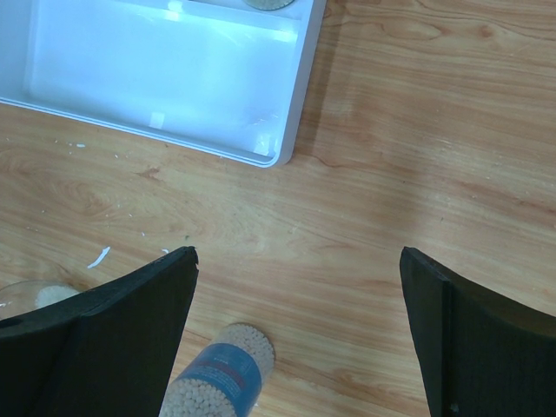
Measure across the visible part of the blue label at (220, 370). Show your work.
Real size ≈ 5.4 cm
Opposite edges: (198, 356), (258, 394)
Apparent size = √((258 - 198)² + (394 - 356)²) = 71 px
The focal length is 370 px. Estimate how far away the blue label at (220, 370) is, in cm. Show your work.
Depth = focal length × real size / apparent size = 370 × 5.4 / 71 = 28.1 cm
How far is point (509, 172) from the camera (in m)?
0.28
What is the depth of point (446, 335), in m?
0.10
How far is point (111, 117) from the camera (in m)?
0.33
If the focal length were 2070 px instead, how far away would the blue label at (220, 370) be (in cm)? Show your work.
Depth = focal length × real size / apparent size = 2070 × 5.4 / 71 = 157.4 cm
